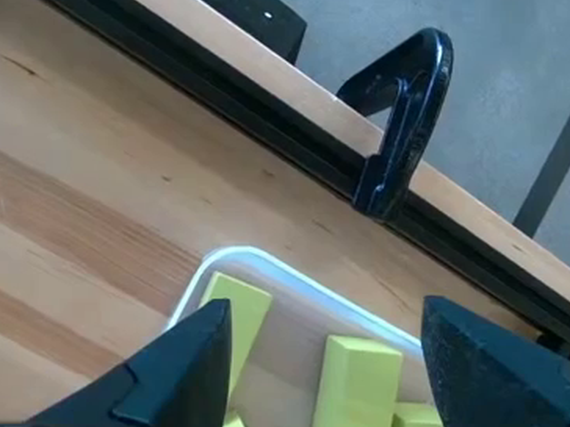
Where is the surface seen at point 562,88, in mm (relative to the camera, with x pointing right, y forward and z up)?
(727, 1336, 327)

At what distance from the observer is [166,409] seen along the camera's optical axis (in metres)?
0.064

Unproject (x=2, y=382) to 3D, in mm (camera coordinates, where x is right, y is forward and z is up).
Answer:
(-131, 231, -79)

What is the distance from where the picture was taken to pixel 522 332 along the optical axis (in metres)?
0.298

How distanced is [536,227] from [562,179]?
152 millimetres

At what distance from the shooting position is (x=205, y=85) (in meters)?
0.246

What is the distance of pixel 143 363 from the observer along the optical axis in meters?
0.074

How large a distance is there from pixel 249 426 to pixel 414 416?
8.5 cm

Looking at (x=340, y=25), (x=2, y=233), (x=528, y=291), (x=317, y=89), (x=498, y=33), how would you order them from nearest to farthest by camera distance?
1. (x=2, y=233)
2. (x=317, y=89)
3. (x=528, y=291)
4. (x=340, y=25)
5. (x=498, y=33)

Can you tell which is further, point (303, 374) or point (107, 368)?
point (303, 374)

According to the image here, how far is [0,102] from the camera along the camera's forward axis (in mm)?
234

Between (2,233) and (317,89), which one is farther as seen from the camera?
(317,89)

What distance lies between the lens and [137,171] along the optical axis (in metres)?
0.249

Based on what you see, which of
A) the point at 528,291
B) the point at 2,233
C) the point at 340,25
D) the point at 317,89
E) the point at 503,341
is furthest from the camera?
the point at 340,25

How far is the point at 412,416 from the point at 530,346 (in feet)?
0.657

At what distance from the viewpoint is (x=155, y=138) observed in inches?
9.89

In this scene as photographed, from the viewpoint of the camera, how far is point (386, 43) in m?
1.206

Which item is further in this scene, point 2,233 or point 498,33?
point 498,33

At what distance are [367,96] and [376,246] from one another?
0.286ft

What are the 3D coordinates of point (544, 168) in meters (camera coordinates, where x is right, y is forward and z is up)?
(0.668, 1.313, 0.117)

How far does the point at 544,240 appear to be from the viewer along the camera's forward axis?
1307 millimetres

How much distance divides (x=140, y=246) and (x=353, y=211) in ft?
0.369

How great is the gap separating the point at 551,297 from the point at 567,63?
1.292 metres
